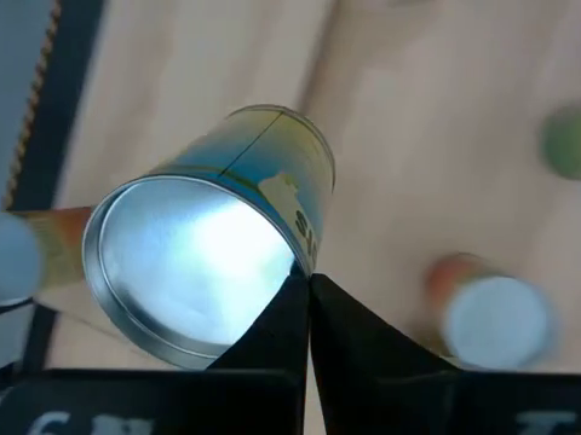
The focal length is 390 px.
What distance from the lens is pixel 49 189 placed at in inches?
15.59

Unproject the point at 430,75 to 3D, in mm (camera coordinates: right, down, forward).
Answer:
(123, -126, 354)

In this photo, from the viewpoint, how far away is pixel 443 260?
36.0cm

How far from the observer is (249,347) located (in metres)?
0.065

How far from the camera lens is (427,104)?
1.166 feet

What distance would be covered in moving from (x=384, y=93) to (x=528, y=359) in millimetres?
238

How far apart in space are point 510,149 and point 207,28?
0.281 meters

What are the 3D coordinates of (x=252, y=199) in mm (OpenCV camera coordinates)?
(-9, -4, 95)

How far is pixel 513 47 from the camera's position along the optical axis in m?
0.343

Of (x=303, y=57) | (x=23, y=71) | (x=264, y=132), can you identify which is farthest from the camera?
(x=23, y=71)

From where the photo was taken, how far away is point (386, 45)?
0.358 metres

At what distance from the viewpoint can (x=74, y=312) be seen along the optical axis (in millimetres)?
381

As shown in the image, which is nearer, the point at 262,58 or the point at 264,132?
the point at 264,132

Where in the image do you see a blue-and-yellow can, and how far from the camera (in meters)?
(211,261), 0.116 meters

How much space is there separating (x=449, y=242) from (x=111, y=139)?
0.321 meters

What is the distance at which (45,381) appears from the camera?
34 millimetres

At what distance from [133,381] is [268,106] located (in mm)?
151

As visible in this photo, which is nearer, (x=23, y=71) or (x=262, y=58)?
(x=262, y=58)
